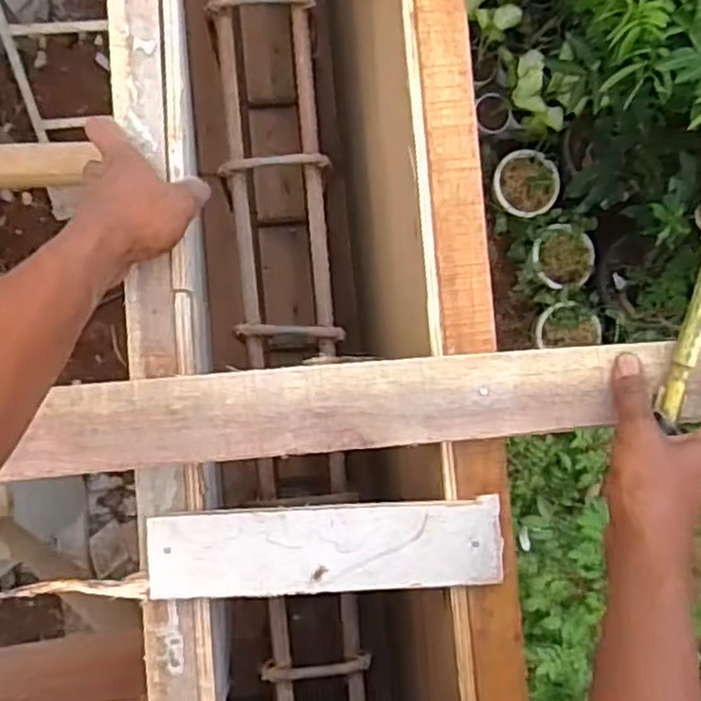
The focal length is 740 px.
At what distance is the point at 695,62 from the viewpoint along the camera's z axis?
170.7 cm

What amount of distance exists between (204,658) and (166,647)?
0.096 feet

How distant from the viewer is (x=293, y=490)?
85.1cm

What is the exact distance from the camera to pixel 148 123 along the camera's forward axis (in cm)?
56.5

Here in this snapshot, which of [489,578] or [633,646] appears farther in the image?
[489,578]

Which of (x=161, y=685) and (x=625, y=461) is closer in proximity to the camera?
(x=625, y=461)

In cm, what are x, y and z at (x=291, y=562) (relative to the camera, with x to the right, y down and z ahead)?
(-4.3, 15.3, 54.3)

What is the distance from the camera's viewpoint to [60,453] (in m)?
0.486

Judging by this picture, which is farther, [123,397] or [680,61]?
[680,61]

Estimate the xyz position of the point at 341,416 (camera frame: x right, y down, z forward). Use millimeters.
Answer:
(-6, 44, 504)

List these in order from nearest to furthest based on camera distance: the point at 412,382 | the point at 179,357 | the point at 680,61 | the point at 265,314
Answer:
the point at 412,382, the point at 179,357, the point at 265,314, the point at 680,61

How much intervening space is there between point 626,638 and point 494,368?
189 mm

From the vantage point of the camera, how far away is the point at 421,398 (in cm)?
50.9

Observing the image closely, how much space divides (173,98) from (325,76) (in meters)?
0.488

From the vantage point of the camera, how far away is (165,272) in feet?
1.845

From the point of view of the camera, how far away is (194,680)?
56.4 centimetres

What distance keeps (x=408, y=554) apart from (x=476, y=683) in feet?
0.356

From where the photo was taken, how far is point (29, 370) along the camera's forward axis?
0.375 meters

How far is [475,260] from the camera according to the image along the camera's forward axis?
1.802 feet

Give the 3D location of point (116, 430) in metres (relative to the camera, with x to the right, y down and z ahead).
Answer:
(-0.152, 0.052, 0.490)

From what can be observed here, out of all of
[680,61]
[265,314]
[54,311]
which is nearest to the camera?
[54,311]

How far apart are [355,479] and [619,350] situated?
0.493 metres

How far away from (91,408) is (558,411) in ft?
1.033
